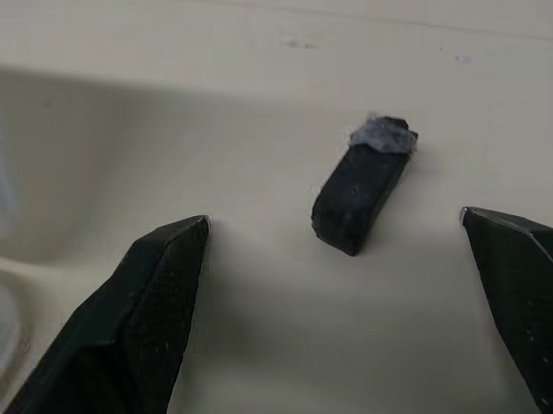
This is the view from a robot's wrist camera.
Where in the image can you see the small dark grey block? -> (361, 189)
